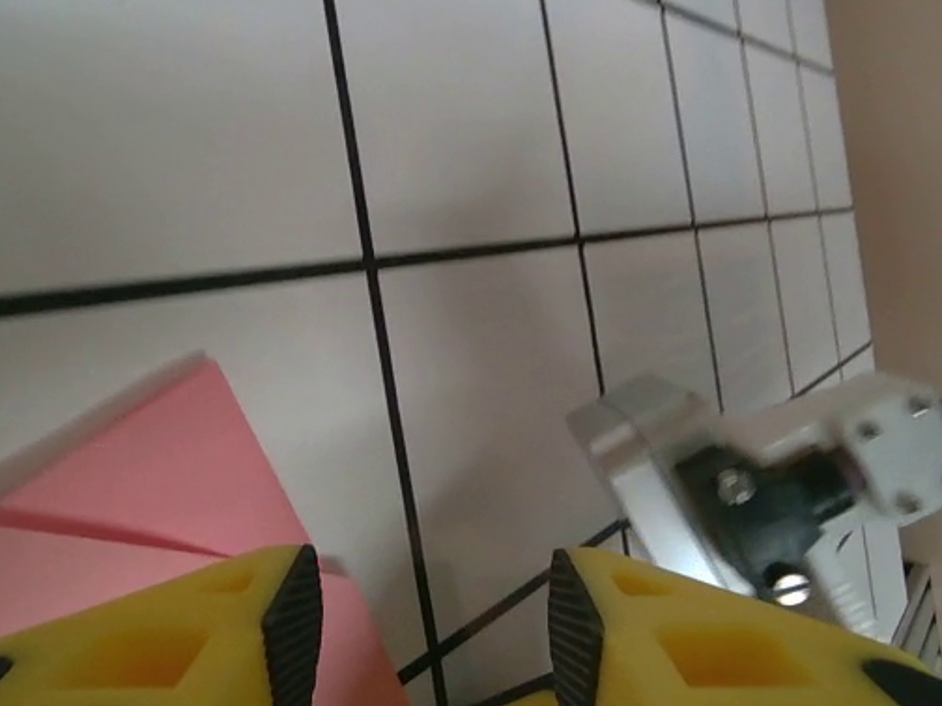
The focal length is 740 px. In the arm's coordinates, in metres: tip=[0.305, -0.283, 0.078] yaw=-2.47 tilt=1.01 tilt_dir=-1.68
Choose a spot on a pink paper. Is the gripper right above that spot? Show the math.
Pink paper: pixel (176, 475)
Where the gripper would land: (165, 537)
Gap right in the image ≈ 0.002 m
Gap up in the image ≈ 0.012 m
Image right, in the arm's axes = (cos(yaw), sin(yaw)) = (cos(-2.47), sin(-2.47)) = (-0.783, -0.622)
Image up, in the arm's axes = (-sin(yaw), cos(yaw)) = (0.622, -0.783)
Move = gap right · image right + gap up · image up = 0.002 · (-0.783, -0.622) + 0.012 · (0.622, -0.783) = (0.006, -0.011) m
Target = tip + move = (0.305, -0.283) + (0.006, -0.011) = (0.311, -0.294) m
Length of the move = √(0.006² + (-0.011)²) = 0.013 m
Lined up (within 0.02 m)? 0.013 < 0.02, so yes
